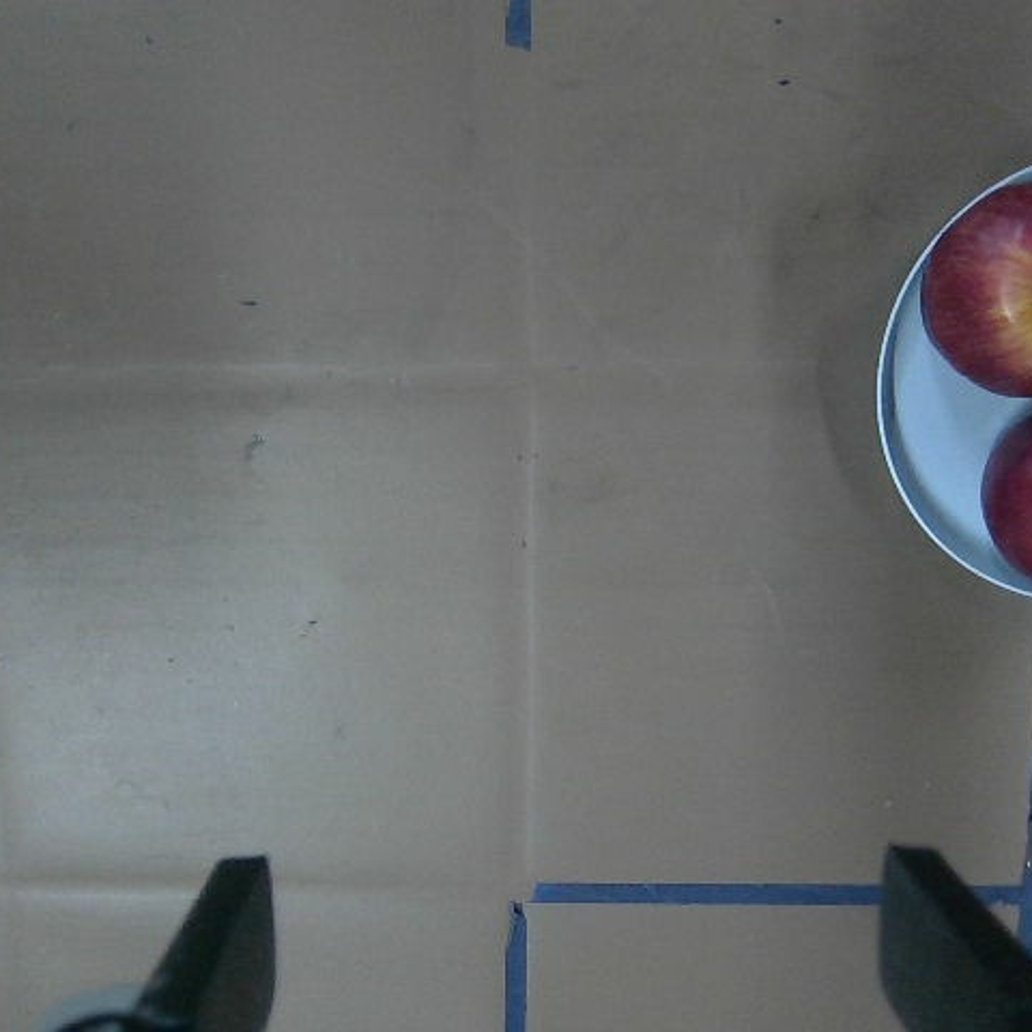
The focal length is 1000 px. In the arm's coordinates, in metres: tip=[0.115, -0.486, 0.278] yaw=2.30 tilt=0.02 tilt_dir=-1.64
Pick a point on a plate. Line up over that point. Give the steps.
Plate: pixel (923, 452)
Spot straight below the gripper: (541, 596)
Error right in the picture: about 0.158 m
Error up in the picture: about 0.060 m
Picture right, in the arm's axes = (cos(yaw), sin(yaw)) = (cos(2.30), sin(2.30)) = (-0.666, 0.746)
Picture up, in the arm's axes = (-sin(yaw), cos(yaw)) = (-0.746, -0.666)
Move = error right * picture right + error up * picture up = 0.158 * (-0.666, 0.746) + 0.060 * (-0.746, -0.666) = (-0.150, 0.078) m
Target = tip + move = (0.115, -0.486) + (-0.150, 0.078) = (-0.035, -0.408) m
Length of the move = sqrt((-0.150)^2 + 0.078^2) = 0.169 m
Lined up to begin with (within 0.02 m)? 0.169 >= 0.02, so no
